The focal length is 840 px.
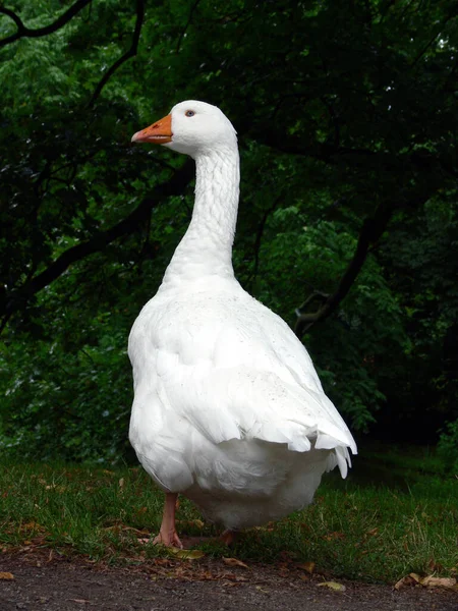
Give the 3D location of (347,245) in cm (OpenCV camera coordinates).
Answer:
(195, -98, 1380)

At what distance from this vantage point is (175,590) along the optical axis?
3746 millimetres

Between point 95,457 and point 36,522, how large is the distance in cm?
665

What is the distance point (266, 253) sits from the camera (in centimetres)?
1292

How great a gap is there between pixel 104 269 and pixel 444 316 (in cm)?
705

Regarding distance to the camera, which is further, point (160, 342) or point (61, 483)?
point (61, 483)

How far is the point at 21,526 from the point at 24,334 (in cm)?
590

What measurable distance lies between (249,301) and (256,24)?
4.78 m

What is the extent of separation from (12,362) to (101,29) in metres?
5.23

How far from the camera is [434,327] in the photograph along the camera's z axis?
16766 millimetres

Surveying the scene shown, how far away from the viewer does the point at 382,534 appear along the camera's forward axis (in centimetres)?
519

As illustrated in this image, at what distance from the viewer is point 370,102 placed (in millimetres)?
8836

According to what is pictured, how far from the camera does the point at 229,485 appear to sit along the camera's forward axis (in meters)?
3.92

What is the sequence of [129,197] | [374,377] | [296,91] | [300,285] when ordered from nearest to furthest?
1. [296,91]
2. [129,197]
3. [300,285]
4. [374,377]

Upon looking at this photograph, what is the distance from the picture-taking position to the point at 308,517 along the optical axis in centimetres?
557

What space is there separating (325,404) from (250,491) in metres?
0.54

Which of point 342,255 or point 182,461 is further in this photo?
point 342,255

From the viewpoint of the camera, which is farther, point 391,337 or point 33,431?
point 391,337

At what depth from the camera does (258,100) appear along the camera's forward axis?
9.12 metres

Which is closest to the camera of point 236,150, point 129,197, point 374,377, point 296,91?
point 236,150

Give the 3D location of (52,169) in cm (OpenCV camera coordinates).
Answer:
(-208, -160, 988)

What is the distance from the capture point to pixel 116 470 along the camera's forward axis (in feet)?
25.1

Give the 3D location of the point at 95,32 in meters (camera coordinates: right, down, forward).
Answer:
(-1.51, -3.08, 9.47)
